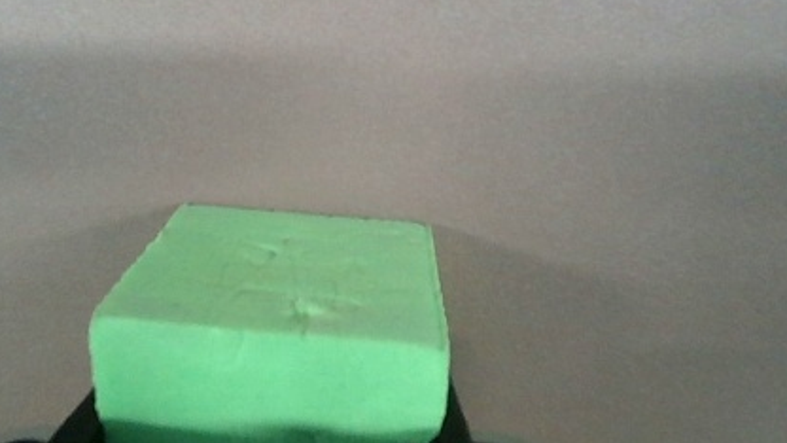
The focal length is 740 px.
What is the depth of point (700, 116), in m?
0.161
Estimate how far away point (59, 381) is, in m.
0.188
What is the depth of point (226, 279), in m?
0.135
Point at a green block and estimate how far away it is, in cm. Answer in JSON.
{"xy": [271, 347], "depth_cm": 11.6}
